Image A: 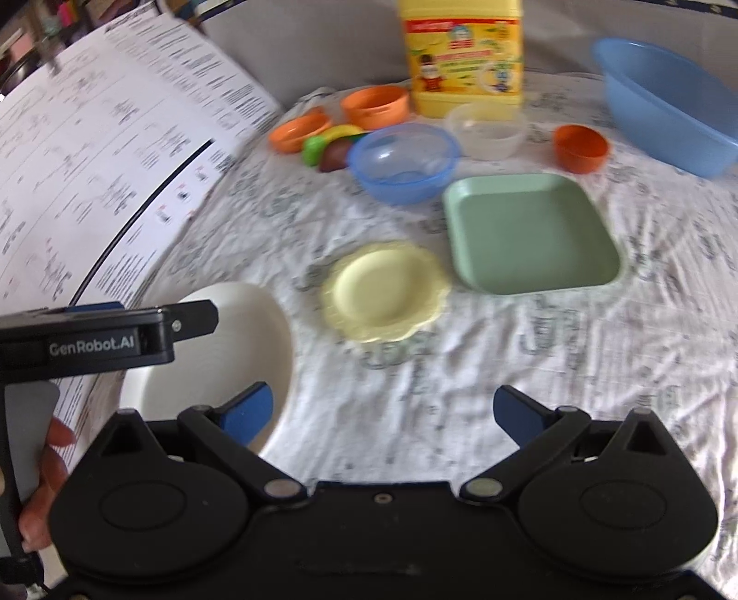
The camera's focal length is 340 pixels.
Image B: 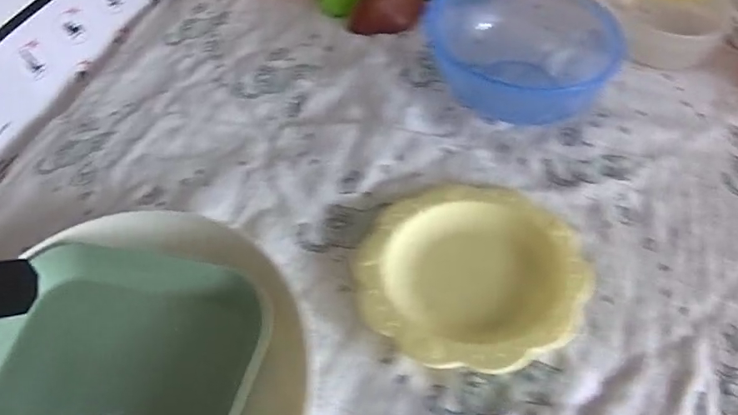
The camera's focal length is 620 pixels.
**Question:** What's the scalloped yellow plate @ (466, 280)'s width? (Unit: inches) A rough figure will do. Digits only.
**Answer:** 4

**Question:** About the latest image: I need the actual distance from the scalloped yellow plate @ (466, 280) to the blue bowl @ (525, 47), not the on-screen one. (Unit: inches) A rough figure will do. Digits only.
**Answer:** 7

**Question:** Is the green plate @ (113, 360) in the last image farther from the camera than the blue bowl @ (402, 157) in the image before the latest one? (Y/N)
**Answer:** N

